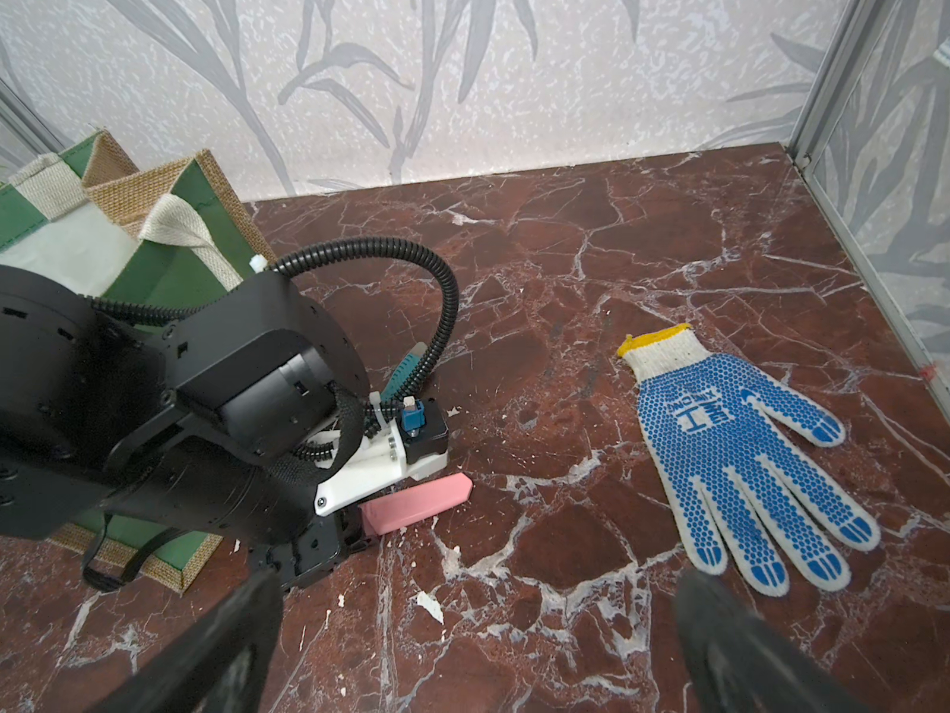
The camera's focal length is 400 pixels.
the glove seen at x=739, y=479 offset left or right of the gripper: 20.8 centimetres to the right
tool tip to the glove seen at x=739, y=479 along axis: 18.3 centimetres
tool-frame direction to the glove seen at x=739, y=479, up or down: down
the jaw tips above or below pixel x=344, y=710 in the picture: above
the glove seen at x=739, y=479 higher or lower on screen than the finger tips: higher
